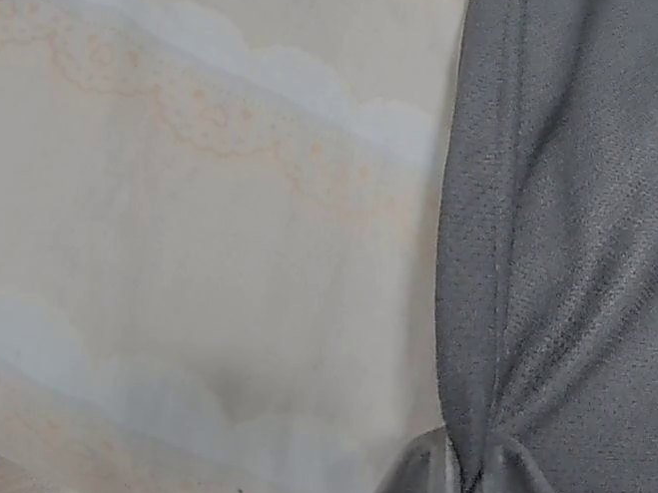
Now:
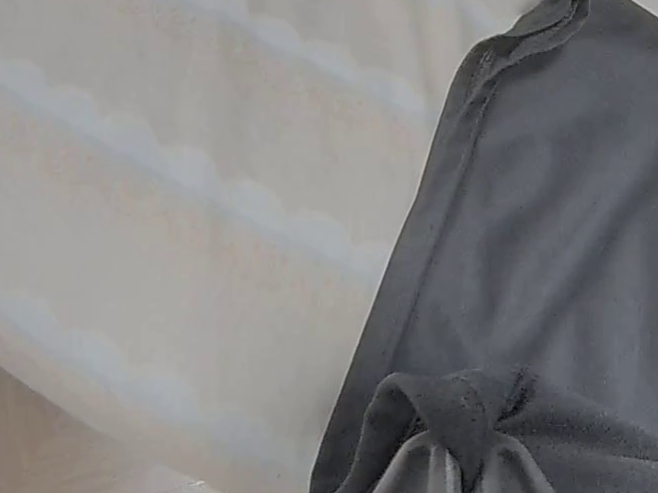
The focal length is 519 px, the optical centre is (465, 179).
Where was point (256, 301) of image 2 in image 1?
[194, 176]
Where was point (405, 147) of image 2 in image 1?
out of view
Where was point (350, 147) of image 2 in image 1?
out of view
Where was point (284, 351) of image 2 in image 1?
[243, 262]
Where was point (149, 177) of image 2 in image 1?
out of view
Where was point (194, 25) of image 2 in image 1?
out of view
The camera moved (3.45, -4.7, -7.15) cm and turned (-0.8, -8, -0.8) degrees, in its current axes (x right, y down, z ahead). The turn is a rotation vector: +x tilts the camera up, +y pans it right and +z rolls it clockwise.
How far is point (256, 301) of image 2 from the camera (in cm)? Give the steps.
In image 1: (194, 176)
Lens distortion: too large to triangulate
Depth ≈ 17.8 cm
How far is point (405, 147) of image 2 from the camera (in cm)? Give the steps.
In image 1: out of view, so can't triangulate
Depth ≈ 22.6 cm
